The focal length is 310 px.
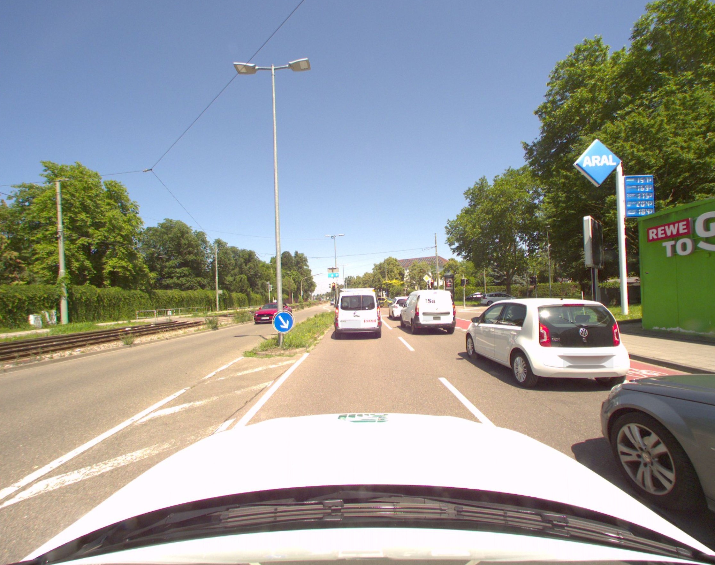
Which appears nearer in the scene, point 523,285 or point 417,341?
point 417,341

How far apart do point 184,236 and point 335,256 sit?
2616 centimetres

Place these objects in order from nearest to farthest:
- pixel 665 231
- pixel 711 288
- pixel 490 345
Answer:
pixel 490 345
pixel 711 288
pixel 665 231

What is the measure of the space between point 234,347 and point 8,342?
1289 cm

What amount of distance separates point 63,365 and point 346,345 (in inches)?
301

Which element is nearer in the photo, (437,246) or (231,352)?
(231,352)

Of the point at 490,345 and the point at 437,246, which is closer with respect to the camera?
the point at 490,345

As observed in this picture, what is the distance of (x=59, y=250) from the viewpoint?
74.7 ft

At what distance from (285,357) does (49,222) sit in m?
37.0

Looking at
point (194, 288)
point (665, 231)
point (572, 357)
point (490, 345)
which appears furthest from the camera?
point (194, 288)

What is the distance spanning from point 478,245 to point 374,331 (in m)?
36.8

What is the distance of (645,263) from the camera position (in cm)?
1034

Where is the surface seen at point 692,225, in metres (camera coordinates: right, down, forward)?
(9.53, -1.59, 8.86)

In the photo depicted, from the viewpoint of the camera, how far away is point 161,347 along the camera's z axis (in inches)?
449

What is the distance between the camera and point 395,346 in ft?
30.4

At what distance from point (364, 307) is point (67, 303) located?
81.6 ft

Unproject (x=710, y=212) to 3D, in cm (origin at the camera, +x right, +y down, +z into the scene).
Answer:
(947, -185, 836)

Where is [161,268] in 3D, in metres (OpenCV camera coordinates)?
(-31.94, -2.12, 50.68)

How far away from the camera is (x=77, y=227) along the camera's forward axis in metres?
28.6

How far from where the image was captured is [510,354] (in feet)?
18.3

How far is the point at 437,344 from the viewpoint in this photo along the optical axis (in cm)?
976

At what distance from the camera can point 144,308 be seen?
31623mm

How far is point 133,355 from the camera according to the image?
31.2 ft
